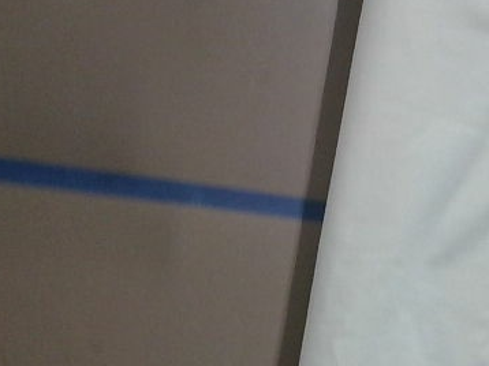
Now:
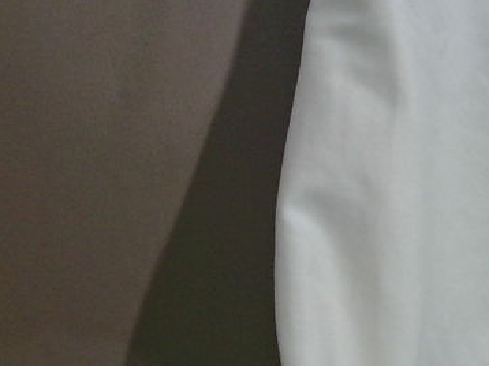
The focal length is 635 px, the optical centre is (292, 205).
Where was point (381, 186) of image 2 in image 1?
out of view
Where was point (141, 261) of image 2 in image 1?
out of view
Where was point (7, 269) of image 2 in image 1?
out of view
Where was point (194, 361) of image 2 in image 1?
out of view
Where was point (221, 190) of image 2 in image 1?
out of view
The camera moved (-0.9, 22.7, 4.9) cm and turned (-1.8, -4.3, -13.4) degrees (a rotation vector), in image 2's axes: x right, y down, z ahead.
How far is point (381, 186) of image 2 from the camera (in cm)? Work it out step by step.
Same point in image 1: out of view, so can't triangulate
Depth ≈ 20.3 cm
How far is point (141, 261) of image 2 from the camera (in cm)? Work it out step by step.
Same point in image 1: out of view, so can't triangulate
Depth ≈ 21.0 cm
